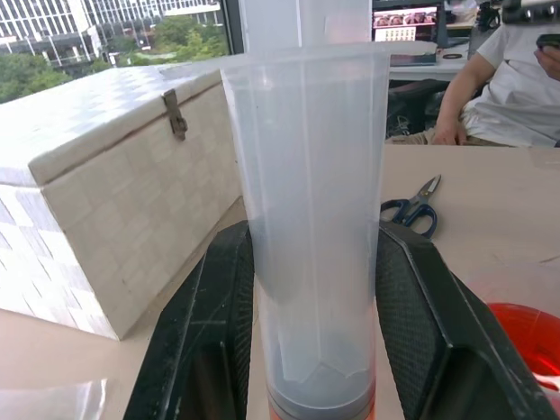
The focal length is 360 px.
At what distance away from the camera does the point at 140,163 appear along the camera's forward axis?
0.311m

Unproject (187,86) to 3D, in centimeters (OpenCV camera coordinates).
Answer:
(-9.5, -12.7, 36.3)

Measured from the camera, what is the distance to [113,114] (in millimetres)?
291

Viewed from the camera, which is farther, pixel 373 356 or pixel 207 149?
pixel 207 149

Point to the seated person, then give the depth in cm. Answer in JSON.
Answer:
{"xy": [521, 80], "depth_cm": 91.2}

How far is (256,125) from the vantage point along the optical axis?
0.253ft

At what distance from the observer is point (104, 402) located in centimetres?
27.1

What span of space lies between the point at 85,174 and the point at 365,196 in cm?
24.2

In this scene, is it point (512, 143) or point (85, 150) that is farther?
point (512, 143)

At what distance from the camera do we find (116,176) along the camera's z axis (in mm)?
286

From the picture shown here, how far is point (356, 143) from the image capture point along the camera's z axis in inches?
3.01

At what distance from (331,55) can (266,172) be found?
28 millimetres

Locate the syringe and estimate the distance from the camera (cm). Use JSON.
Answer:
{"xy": [306, 219], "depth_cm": 8.1}

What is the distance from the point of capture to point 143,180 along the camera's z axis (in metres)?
0.315

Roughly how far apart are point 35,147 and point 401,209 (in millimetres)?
378

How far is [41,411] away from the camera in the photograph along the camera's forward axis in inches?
9.99

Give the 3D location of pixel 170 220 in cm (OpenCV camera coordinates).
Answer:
(-11.0, 1.0, 35.5)

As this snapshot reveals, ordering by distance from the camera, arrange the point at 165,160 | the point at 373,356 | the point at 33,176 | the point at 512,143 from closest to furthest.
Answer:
the point at 373,356, the point at 33,176, the point at 165,160, the point at 512,143
